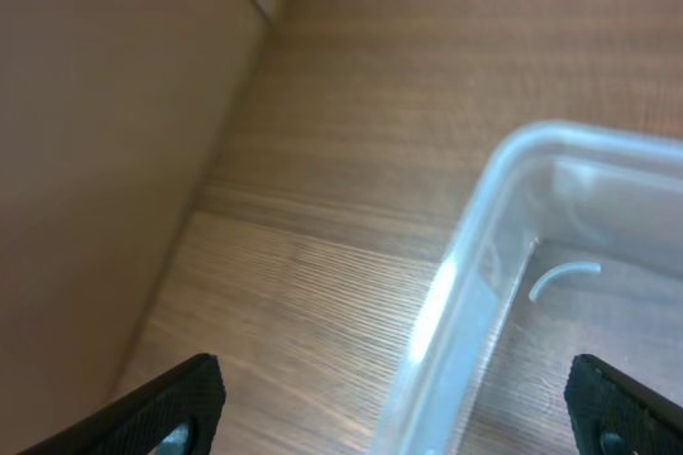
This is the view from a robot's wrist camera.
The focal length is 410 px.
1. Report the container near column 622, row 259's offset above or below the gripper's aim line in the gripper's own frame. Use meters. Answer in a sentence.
The gripper should go 0.035 m down.
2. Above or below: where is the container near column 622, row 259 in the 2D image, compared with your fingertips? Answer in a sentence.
In the 2D image, the container near column 622, row 259 is above the fingertips.
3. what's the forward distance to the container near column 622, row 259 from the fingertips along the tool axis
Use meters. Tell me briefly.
0.111 m from the fingertips.
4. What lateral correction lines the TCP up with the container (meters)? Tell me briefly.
Probably 0.116 m right.
